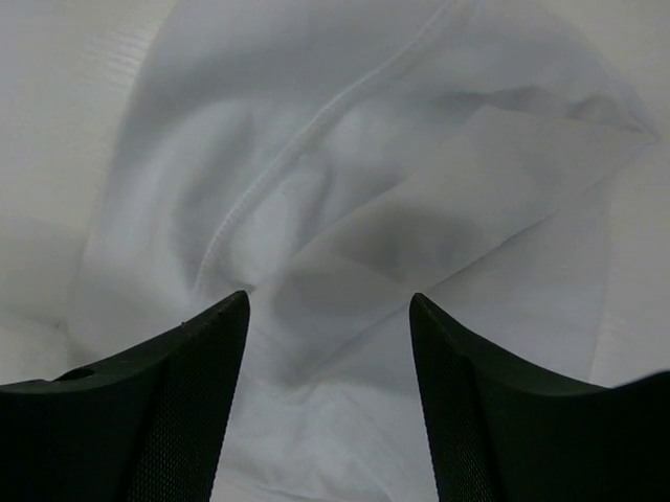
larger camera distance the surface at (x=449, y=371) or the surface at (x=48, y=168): the surface at (x=48, y=168)
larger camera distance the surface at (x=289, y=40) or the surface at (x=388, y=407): the surface at (x=388, y=407)
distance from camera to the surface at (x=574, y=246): 19.6 cm
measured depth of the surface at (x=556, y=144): 18.2 cm
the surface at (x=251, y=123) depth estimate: 18.9 cm
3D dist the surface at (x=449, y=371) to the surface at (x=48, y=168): 21.5 cm
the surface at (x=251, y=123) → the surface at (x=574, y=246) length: 16.3 cm
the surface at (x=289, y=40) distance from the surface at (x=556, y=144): 12.6 cm
